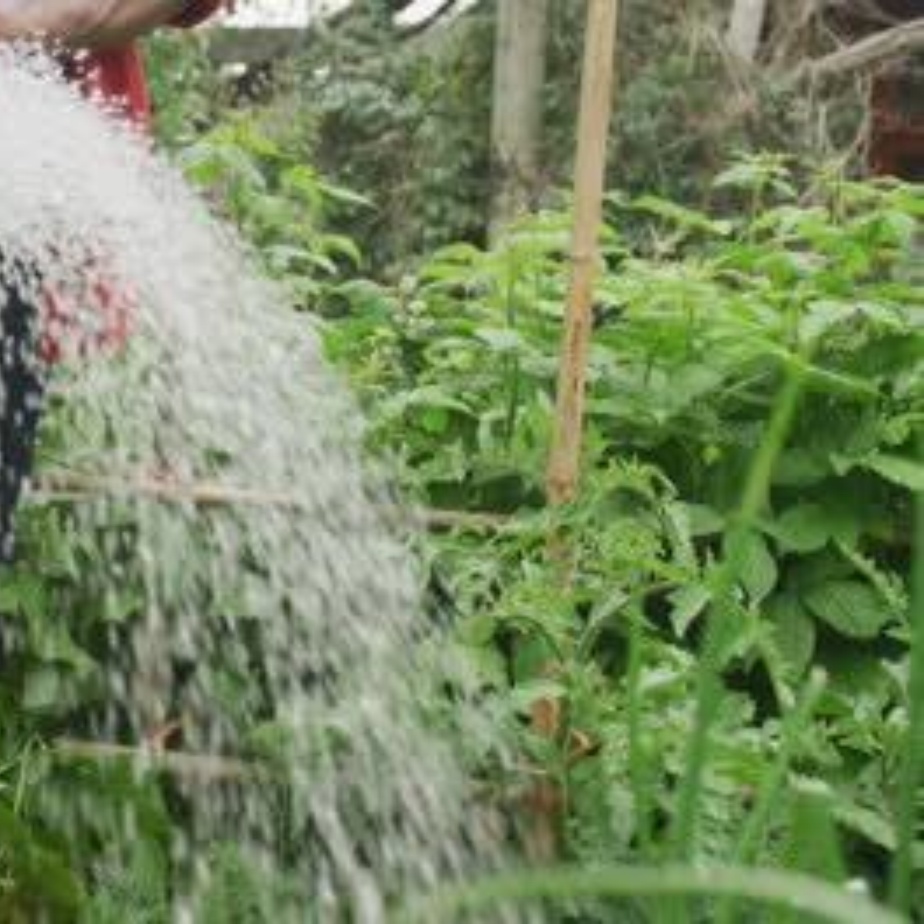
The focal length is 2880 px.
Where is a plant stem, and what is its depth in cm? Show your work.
Pixel: (726, 614)
Endpoints: (670, 855), (792, 365)
Size in pixels = √((792 − 670)² + (855 − 365)²) = 505 px
Actual size ≈ 36.7 cm
Distance = focal length × actual size / size in pixels = 2880 × 36.7 / 505 = 209.3 cm
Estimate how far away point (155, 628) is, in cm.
314.6
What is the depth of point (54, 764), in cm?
308.5
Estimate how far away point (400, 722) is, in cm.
296.0
